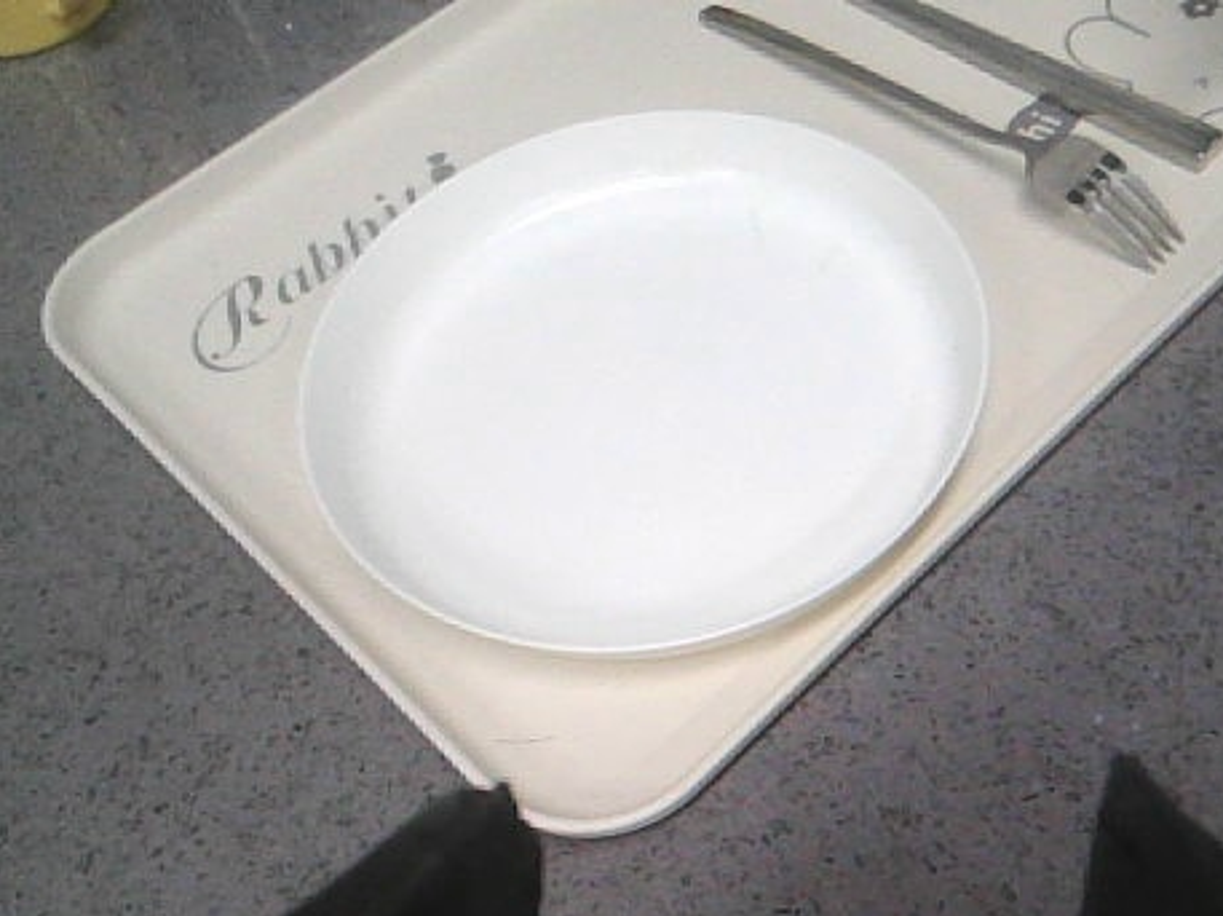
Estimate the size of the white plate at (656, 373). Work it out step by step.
True size ~ 18.2 cm
Edges: (303, 383), (983, 383)
Apparent size = 983 - 303 = 680 px
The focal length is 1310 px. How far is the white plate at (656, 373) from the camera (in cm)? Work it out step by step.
Depth = focal length * true size / apparent size = 1310 * 18.2 / 680 = 35.1 cm
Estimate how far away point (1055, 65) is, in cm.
41.7
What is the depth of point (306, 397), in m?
0.350
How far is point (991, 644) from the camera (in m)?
0.320
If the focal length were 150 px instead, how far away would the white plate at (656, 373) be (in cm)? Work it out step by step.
Depth = focal length * true size / apparent size = 150 * 18.2 / 680 = 4.0 cm
